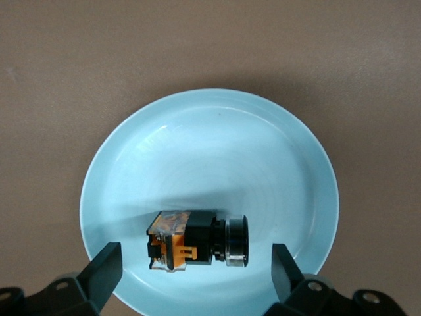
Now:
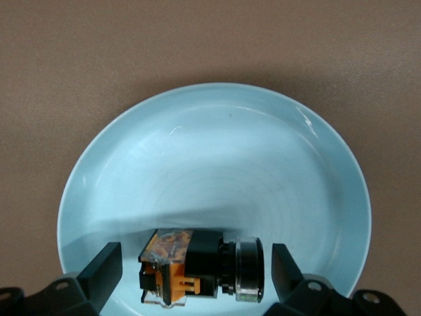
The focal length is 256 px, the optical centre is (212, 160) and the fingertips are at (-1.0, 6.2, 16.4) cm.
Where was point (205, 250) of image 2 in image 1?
[200, 225]
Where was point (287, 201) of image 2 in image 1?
[270, 186]
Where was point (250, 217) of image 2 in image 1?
[238, 200]
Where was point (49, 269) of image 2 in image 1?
[74, 245]
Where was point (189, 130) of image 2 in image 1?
[186, 127]
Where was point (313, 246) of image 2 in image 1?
[293, 225]
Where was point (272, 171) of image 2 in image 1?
[257, 161]
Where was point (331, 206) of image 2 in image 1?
[307, 191]
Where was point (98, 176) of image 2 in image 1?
[111, 168]
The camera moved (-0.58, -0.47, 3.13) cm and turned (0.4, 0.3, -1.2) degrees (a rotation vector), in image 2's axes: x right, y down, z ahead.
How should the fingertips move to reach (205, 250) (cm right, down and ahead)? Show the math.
In image 1: (200, 225)
Lens distortion: small
Without the rotation = (200, 225) rotated by (-0.4, -0.3, 1.2) degrees = (197, 227)
Parallax in y = 227 − 250 = -23 px
Pixels from centre = 227 − 160 = 67 px
Depth = (focal length × move down − pixels from centre × move ahead) ÷ parallax = (256 × (-0.47) − 67 × 3.13) ÷ (-23) = (-120.32 − 209.71) ÷ (-23) = -330.03 ÷ (-23) = 14.3 cm
Right of the camera = (x − centre x) × depth ÷ focal length = (205 − 212) × 14.3 ÷ 256 = -0.4 cm
Down from the camera = (y − centre y) × depth ÷ focal length = (250 − 160) × 14.3 ÷ 256 = 5.0 cm
From the fingertips = (right, down, depth) − fingertips = (-0.4, 5.0, 14.3) − (-1.0, 6.2, 16.4) = (0.6, -1.2, -2.1) cm
Between the fingers? maybe
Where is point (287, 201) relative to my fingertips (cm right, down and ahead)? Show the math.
In image 1: (270, 186)
Lens distortion: small
Without the rotation = (270, 186) rotated by (-0.4, -0.3, 1.2) degrees = (268, 189)
Parallax in x = 268 − 287 = -19 px
Pixels from centre = 268 − 212 = 56 px
Depth = (focal length × move right − pixels from centre × move ahead) ÷ parallax = (256 × (-0.58) − 56 × 3.13) ÷ (-19) = (-148.48 − 175.28) ÷ (-19) = -323.76 ÷ (-19) = 17.0 cm
Right of the camera = (x − centre x) × depth ÷ focal length = (287 − 212) × 17.0 ÷ 256 = 5.0 cm
Down from the camera = (y − centre y) × depth ÷ focal length = (201 − 160) × 17.0 ÷ 256 = 2.7 cm
From the fingertips = (right, down, depth) − fingertips = (5.0, 2.7, 17.0) − (-1.0, 6.2, 16.4) = (6.0, -3.5, 0.6) cm
Between the fingers? no
